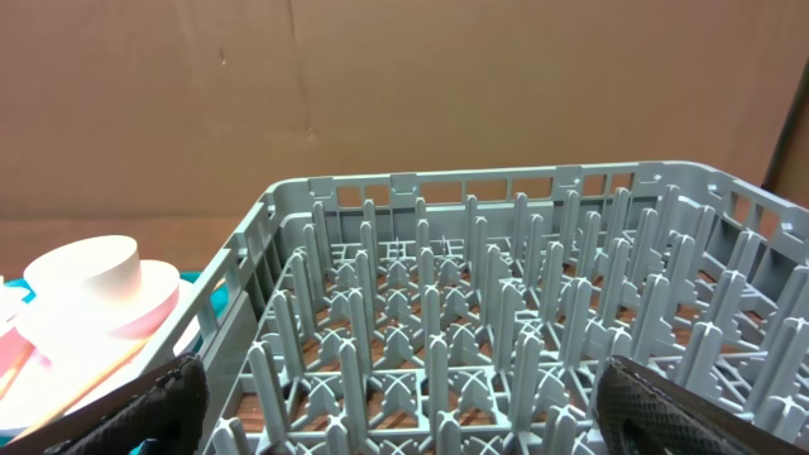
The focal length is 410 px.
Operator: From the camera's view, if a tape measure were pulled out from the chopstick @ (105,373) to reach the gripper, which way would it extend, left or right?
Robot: right
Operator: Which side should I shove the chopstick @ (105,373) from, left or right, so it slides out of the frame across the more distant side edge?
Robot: left
